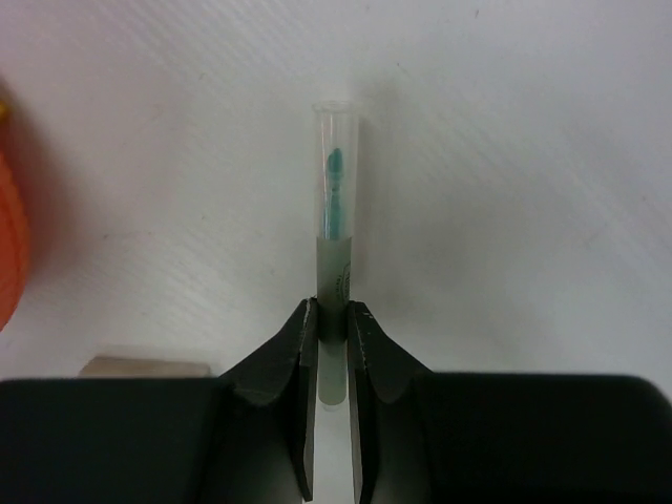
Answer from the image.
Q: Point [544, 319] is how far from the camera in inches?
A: 6.3 in.
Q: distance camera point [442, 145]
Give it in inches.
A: 5.1 in.
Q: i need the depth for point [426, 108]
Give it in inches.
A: 4.9 in.
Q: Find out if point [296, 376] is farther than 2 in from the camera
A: Yes.
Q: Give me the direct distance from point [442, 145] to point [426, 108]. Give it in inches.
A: 0.5 in.
